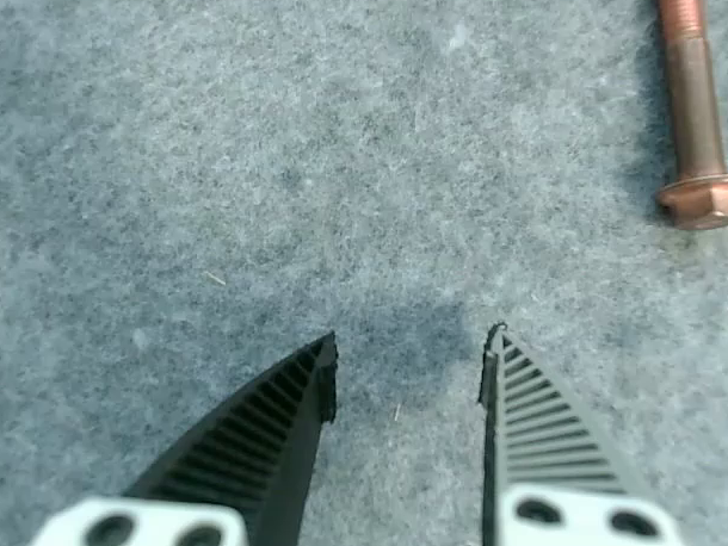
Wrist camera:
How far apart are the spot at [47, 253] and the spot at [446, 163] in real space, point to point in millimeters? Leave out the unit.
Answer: 107
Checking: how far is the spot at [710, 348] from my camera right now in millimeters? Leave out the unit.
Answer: 130
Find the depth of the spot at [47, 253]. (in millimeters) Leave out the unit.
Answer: 143
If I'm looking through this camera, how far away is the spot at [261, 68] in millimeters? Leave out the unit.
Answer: 143
